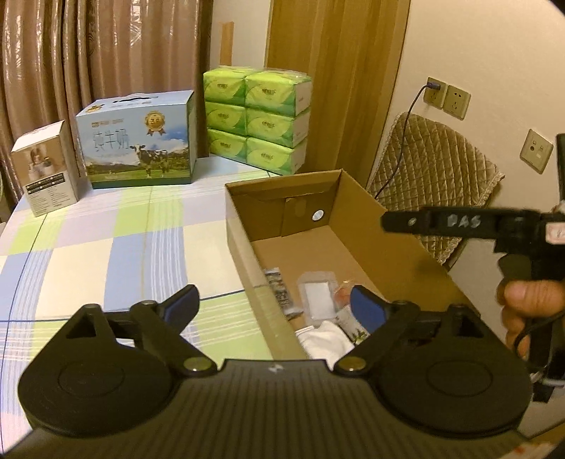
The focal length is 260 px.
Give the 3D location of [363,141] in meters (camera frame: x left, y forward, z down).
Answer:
(-0.340, 0.946, -0.320)

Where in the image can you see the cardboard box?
(357, 215)

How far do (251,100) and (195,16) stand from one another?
3.212ft

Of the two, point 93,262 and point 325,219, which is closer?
point 93,262

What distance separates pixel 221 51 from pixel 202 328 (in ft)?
3.392

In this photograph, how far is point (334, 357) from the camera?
0.246 metres

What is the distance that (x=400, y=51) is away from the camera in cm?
72.8

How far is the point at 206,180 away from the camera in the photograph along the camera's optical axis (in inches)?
25.22

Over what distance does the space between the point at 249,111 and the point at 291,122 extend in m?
0.115

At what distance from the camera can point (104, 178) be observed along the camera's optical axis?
55.6 cm

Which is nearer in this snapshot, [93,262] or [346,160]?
[93,262]

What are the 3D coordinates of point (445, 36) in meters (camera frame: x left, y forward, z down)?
(-0.545, 0.549, -0.605)

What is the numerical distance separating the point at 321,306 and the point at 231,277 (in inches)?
6.04

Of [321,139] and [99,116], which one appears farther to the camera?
[321,139]

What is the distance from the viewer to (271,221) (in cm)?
47.5

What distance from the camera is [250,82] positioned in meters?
0.553

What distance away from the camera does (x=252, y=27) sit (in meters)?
0.640

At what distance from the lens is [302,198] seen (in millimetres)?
466
